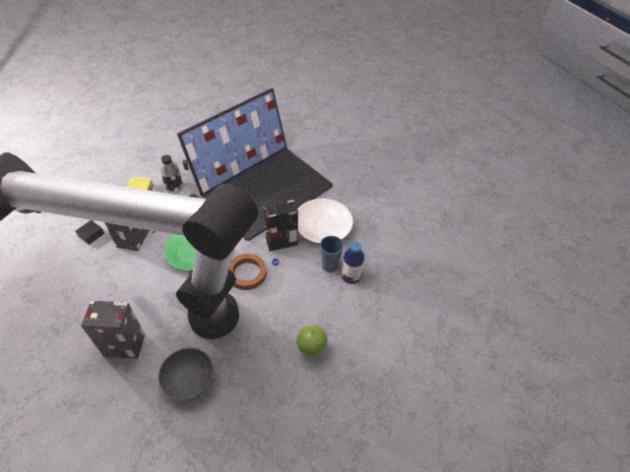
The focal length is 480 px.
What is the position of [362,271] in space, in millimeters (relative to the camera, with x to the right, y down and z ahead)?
(137, 103, 1370)

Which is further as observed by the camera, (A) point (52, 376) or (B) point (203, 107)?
(B) point (203, 107)

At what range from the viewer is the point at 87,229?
1.401m

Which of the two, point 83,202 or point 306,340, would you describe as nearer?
point 83,202

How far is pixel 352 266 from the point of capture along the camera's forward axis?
1.277 metres

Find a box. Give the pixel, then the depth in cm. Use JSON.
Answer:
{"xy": [113, 328], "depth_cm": 106.4}

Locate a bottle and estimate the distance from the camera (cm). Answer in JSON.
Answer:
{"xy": [170, 175], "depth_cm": 147.5}

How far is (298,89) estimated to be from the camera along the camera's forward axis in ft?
6.313

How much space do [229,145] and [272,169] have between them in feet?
0.553

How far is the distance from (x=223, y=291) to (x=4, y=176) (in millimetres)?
511

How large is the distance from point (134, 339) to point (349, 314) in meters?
0.548

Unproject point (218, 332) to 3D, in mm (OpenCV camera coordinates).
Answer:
(-244, 244, 1200)

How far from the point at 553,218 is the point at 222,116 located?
1.094 metres

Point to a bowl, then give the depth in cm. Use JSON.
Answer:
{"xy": [185, 374], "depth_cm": 115.8}

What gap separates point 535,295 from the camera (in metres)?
1.337

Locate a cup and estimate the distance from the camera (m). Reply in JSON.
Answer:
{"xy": [331, 247], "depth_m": 1.350}

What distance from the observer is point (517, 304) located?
1.317 meters

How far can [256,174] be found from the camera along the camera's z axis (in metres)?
1.590

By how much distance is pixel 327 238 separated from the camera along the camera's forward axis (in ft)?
4.335

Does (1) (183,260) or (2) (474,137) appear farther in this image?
(2) (474,137)

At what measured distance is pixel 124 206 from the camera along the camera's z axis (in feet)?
2.954
